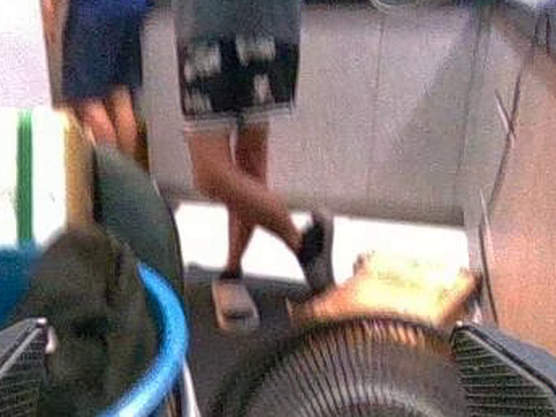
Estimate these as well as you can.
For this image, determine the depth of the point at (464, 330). About 0.113 metres
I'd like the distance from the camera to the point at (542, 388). About 0.090 metres
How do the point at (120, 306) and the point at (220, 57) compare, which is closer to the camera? The point at (120, 306)
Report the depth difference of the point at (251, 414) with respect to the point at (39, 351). About 0.498 metres
